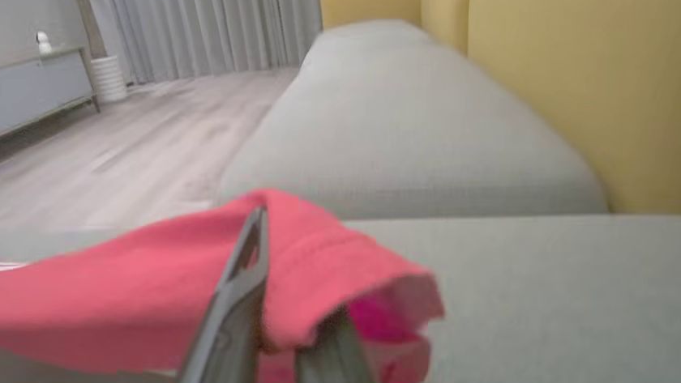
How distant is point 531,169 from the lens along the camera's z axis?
1.858ft

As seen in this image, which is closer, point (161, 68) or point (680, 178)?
point (680, 178)

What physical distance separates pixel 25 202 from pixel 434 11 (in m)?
2.013

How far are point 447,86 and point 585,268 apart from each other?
0.634 meters

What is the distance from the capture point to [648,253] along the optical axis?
0.349 meters

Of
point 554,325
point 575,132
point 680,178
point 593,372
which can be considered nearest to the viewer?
point 593,372

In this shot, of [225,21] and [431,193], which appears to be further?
[225,21]

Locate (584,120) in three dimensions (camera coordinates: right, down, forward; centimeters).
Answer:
(37.0, -11.0, 67.2)

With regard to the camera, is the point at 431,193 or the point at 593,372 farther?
the point at 431,193

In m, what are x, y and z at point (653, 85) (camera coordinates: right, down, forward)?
(0.368, -0.126, 0.524)

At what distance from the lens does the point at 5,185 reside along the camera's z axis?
162.0 cm

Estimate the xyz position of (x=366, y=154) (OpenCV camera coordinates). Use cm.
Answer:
(3.8, -5.7, 61.8)

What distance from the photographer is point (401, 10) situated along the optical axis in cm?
256.1

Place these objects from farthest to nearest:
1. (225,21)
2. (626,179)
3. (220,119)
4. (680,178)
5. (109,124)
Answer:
(225,21), (109,124), (220,119), (626,179), (680,178)

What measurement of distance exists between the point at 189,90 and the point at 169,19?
35.08 inches

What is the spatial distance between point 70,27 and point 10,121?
52.14 inches

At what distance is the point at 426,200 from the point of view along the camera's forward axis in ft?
1.819

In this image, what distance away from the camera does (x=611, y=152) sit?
605 millimetres

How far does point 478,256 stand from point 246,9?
11.878ft

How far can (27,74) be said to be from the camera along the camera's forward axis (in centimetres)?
209.2

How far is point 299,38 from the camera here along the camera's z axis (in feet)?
11.565

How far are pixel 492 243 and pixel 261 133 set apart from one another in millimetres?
528

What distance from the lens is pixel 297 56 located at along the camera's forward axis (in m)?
3.590
